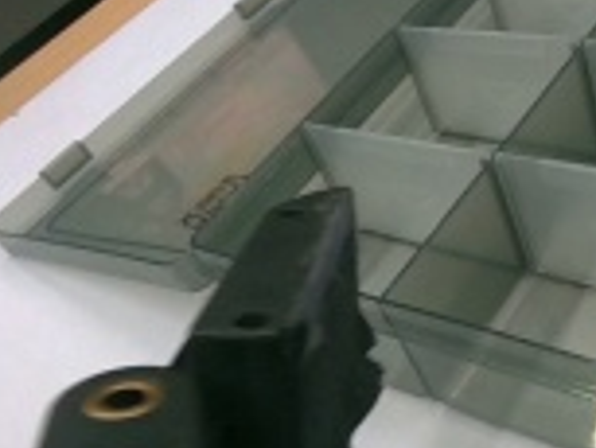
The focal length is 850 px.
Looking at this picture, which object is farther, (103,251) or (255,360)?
(103,251)

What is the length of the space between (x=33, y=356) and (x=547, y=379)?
0.622ft

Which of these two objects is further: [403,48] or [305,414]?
[403,48]

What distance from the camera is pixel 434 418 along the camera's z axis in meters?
0.202

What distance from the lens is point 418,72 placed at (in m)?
0.270

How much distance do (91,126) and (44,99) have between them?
0.052m

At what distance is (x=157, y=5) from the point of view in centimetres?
47.9

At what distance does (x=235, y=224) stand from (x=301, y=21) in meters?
0.183

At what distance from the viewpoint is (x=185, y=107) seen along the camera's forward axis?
0.370 meters

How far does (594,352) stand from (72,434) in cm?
14.9

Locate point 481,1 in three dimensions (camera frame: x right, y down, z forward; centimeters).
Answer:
(6.4, -7.7, 29.3)

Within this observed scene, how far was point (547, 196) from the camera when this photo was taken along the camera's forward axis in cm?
19.6

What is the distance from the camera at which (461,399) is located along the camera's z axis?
192mm

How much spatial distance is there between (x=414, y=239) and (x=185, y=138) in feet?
0.441

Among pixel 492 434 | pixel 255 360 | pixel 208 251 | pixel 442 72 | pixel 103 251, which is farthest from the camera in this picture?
pixel 103 251

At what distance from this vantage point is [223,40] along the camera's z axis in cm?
39.5

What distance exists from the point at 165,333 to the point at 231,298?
18.7 centimetres

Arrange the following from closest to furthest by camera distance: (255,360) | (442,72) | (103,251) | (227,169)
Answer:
1. (255,360)
2. (442,72)
3. (103,251)
4. (227,169)

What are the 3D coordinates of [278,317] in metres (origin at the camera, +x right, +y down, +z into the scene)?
(-0.002, 0.009, 0.082)

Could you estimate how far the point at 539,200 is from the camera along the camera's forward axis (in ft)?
0.651

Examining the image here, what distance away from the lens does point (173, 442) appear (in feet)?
0.239

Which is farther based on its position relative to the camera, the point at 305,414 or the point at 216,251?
the point at 216,251

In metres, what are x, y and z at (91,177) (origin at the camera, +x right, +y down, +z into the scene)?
(-0.077, -0.017, 0.354)
